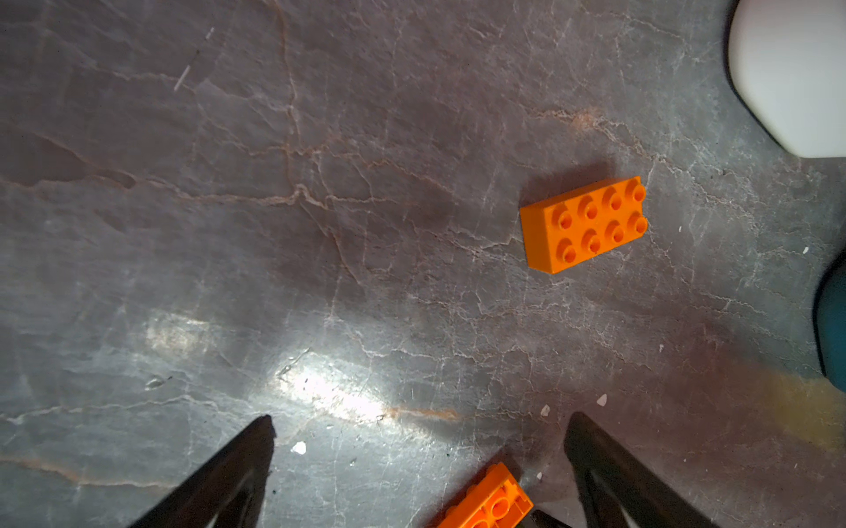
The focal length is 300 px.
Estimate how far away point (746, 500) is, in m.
0.295
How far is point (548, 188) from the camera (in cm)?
16.3
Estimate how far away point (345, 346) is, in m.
0.139
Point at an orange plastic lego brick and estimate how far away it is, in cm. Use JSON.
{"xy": [588, 221], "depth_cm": 14.5}
